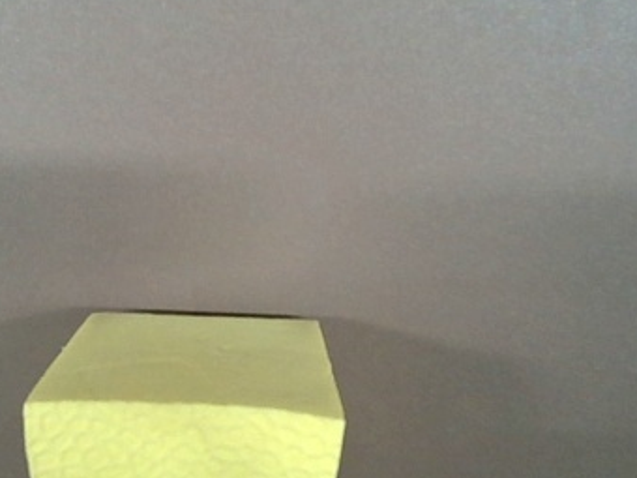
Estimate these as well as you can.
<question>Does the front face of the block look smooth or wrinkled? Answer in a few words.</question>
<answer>Wrinkled</answer>
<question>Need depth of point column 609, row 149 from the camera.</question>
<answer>193 mm.</answer>
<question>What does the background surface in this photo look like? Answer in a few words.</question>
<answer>Plain, greyish, with soft shadows</answer>
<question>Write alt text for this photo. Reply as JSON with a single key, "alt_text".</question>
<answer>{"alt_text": "A pale yellow block with a wrinkled front face at the bottom edge of the frame, against a plain grey surface with soft shadows."}</answer>
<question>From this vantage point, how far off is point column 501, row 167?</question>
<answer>193 mm.</answer>
